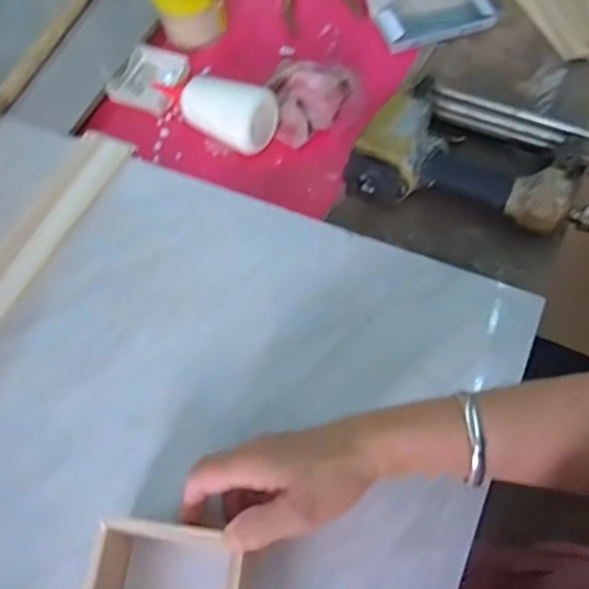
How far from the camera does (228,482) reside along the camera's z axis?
15.07 inches

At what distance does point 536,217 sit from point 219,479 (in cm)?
34.7

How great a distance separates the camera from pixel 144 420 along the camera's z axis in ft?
1.59

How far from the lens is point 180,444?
0.48 m

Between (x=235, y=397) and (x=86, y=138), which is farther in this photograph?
(x=86, y=138)

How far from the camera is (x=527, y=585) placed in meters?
0.46

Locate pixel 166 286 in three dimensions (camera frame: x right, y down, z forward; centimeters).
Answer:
(-11.6, -0.7, 52.4)

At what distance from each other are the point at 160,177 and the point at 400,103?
9.59 inches

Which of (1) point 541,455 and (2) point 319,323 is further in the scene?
(2) point 319,323

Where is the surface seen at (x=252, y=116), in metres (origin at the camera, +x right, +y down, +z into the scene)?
(-0.042, -0.180, 0.586)

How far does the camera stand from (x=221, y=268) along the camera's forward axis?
52.9cm

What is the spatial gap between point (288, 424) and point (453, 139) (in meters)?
0.31

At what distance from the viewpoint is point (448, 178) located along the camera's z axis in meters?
0.54

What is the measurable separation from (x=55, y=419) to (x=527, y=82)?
1.889ft

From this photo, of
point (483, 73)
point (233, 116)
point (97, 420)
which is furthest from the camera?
point (483, 73)

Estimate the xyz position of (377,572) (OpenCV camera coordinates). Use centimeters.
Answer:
(5.9, 19.9, 41.5)

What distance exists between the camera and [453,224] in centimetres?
55.6

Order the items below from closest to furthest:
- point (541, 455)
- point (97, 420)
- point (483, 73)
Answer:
point (541, 455), point (97, 420), point (483, 73)

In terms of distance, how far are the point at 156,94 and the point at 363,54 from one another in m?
0.24

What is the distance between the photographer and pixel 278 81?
0.64m

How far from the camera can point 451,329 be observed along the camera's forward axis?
499mm

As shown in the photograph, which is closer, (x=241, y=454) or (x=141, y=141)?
(x=241, y=454)

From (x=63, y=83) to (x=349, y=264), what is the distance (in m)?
0.40
